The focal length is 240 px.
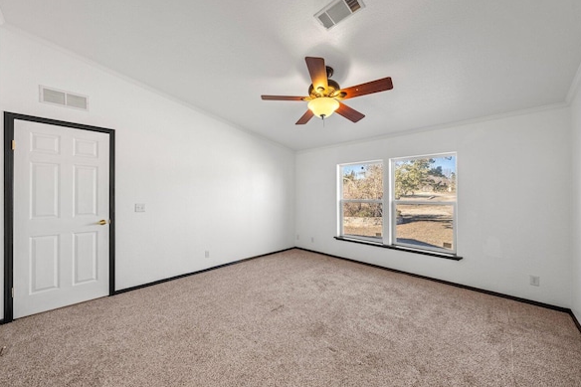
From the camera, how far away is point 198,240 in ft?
12.9

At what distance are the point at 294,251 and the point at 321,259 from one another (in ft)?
2.67

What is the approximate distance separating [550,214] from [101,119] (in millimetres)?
5609

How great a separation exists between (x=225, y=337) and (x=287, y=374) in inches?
28.5

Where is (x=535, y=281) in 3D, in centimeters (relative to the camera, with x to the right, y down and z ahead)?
(291, 104, 290)

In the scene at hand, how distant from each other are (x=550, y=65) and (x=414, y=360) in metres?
2.82

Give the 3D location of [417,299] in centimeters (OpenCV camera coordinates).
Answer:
(157, 132, 297)

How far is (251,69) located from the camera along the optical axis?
2696 mm

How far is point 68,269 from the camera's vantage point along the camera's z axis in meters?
2.73

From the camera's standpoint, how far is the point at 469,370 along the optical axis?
1800 millimetres

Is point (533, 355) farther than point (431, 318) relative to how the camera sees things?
No

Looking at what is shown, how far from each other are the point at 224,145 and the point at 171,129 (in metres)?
0.94

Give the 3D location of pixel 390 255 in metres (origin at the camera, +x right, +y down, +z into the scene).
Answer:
(1.71, 1.06, 4.11)

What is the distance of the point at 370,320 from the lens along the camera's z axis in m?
2.48

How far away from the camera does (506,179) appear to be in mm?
3089

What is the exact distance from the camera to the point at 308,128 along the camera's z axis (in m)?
4.29

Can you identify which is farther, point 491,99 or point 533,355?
point 491,99

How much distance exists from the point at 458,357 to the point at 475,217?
81.8 inches

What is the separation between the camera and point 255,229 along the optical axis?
4.85 meters

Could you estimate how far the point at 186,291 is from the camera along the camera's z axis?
10.4 feet

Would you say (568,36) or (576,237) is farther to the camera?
(576,237)

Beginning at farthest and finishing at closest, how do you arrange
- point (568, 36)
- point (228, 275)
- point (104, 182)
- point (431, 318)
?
point (228, 275)
point (104, 182)
point (431, 318)
point (568, 36)

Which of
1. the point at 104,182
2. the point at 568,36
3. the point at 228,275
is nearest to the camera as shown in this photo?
the point at 568,36
